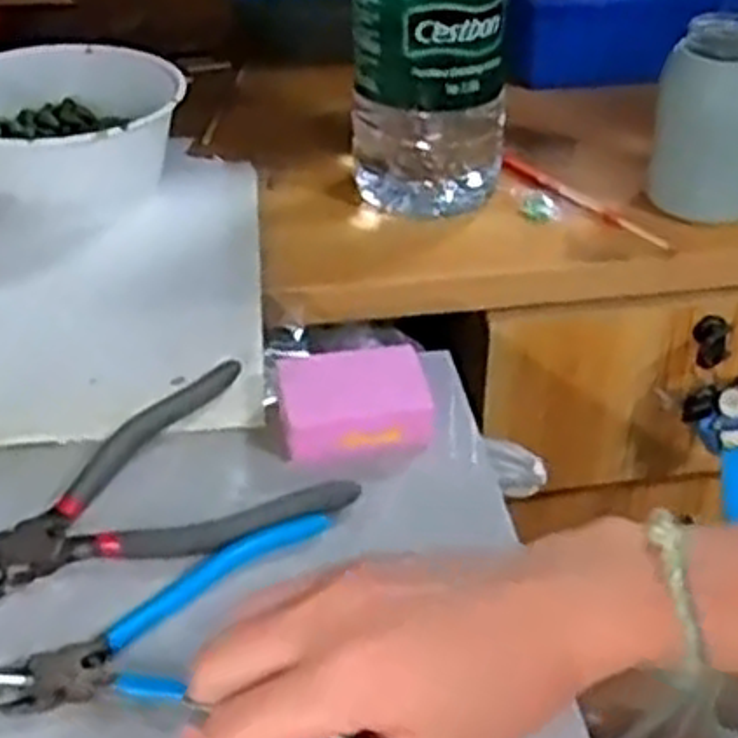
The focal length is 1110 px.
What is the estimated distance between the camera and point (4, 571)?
495 millimetres

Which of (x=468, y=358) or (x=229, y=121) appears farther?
(x=229, y=121)

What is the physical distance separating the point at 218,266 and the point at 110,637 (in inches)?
10.87

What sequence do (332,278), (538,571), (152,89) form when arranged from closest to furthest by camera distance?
(538,571), (332,278), (152,89)

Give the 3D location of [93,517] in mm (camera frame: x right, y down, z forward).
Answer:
(-125, 66, 517)

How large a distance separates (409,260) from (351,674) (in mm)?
383

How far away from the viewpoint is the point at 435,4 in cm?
64.6

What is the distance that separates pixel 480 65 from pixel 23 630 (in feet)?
1.377

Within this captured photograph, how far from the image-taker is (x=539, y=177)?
0.784 m

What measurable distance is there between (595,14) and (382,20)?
0.965ft

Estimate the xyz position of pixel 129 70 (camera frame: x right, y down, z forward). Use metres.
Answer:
(-0.172, -0.215, 0.781)

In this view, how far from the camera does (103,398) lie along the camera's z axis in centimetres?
59.6

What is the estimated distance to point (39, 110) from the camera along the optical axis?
791 mm

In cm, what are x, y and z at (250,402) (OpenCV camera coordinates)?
(-6.2, 1.6, 58.8)

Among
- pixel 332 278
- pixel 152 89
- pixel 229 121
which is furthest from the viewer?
pixel 229 121

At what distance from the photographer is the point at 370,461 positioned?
0.540 metres

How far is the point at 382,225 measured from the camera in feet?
2.395

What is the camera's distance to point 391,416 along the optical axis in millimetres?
556

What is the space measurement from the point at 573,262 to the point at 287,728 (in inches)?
16.36

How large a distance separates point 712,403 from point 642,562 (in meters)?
0.387

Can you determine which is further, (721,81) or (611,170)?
(611,170)

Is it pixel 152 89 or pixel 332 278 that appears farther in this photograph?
pixel 152 89

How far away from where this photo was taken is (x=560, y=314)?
2.299ft
